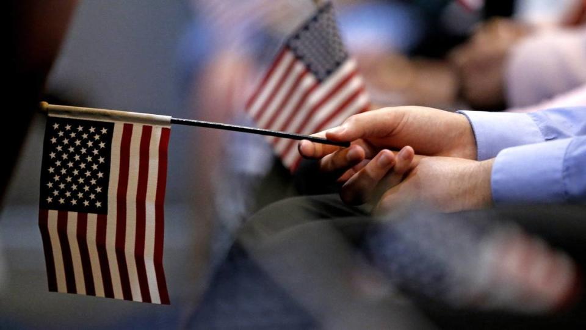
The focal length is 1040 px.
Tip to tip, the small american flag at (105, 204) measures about 15.2 cm.
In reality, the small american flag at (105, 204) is 9.8 cm wide.
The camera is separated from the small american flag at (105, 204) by 84.4 cm.
